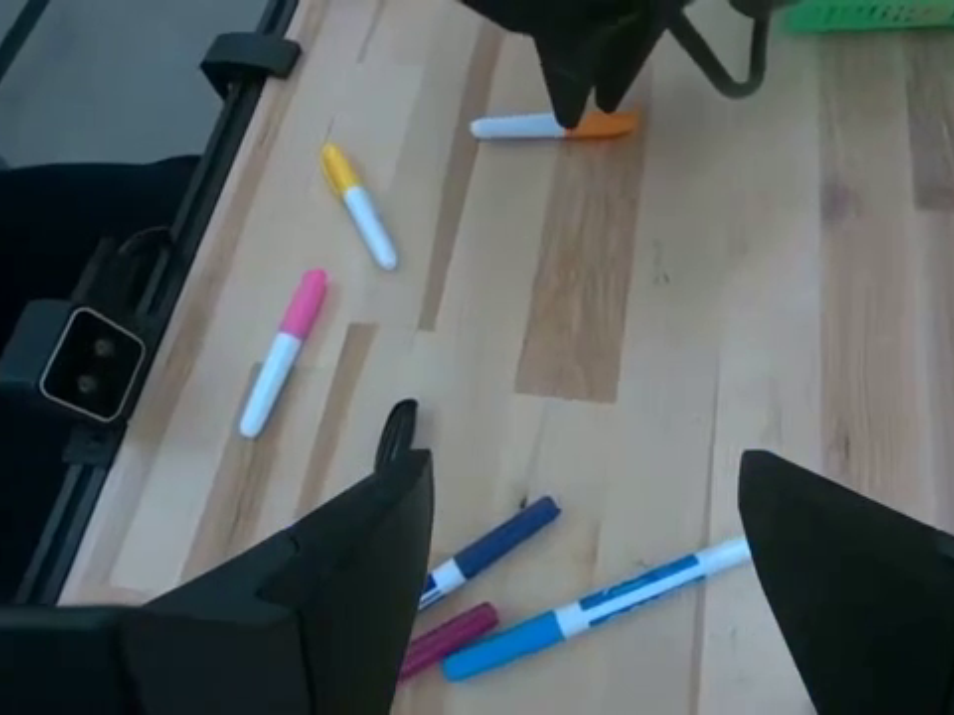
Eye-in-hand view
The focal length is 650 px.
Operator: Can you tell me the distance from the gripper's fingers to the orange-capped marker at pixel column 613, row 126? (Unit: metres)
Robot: 0.273
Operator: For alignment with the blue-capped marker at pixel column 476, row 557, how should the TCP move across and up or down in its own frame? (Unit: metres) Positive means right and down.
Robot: (-0.030, 0.108)
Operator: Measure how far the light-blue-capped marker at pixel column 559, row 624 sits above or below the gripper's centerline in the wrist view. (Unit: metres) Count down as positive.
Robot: 0.124
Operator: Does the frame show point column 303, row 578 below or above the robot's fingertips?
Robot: below
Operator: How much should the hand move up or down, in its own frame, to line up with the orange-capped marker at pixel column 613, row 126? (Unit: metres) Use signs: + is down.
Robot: -0.052
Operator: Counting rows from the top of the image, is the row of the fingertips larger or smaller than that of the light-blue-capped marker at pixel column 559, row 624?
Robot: smaller
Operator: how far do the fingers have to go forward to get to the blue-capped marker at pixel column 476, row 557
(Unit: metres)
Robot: 0.117
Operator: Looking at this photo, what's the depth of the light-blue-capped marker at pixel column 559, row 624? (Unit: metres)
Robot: 0.243
